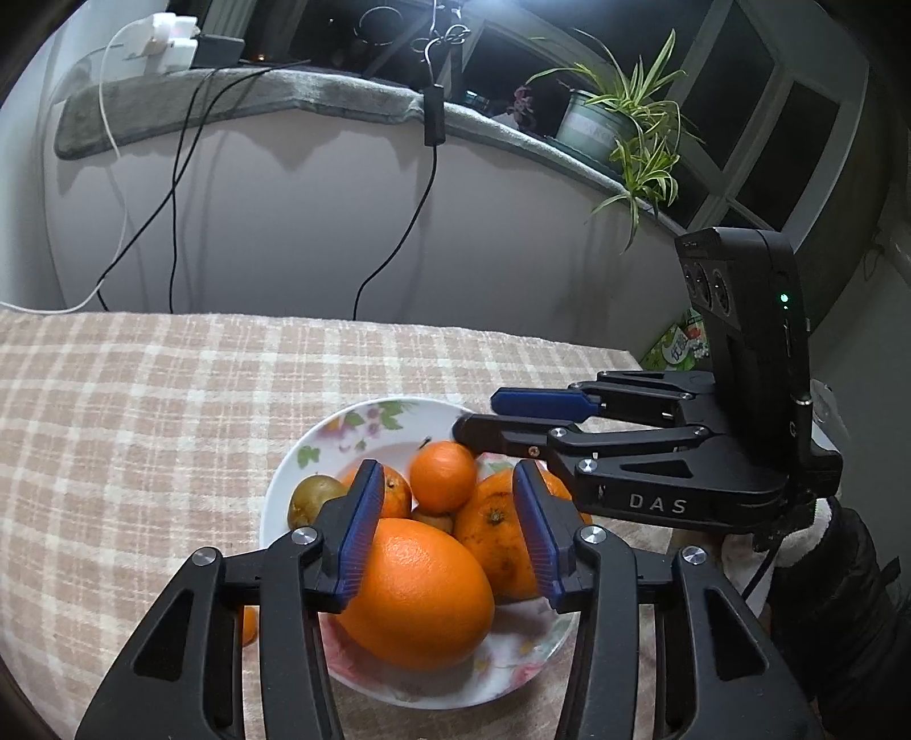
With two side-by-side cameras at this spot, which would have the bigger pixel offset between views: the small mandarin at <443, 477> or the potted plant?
The small mandarin.
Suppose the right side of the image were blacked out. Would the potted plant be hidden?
Yes.
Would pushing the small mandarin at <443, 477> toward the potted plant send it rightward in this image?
Yes.
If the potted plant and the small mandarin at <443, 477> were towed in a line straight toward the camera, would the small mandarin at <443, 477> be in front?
Yes.
